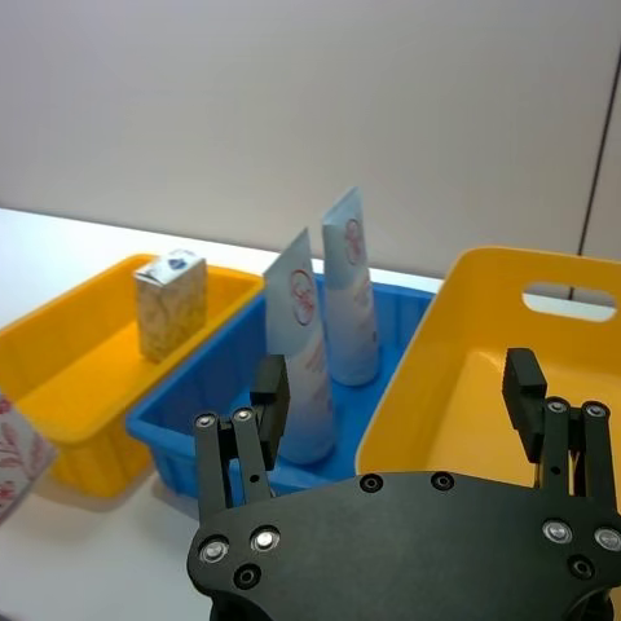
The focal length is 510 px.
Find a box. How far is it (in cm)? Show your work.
Location: (171, 298)
Edges: (138, 307), (205, 303)
Size in pixels = sqrt((205 - 138)**2 + (307 - 303)**2) = 67 px
Real size ~ 6.2 cm
Depth = focal length * real size / size in pixels = 510 * 6.2 / 67 = 47.2 cm
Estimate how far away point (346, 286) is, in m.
0.397
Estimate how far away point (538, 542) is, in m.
0.106
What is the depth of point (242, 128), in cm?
61.3
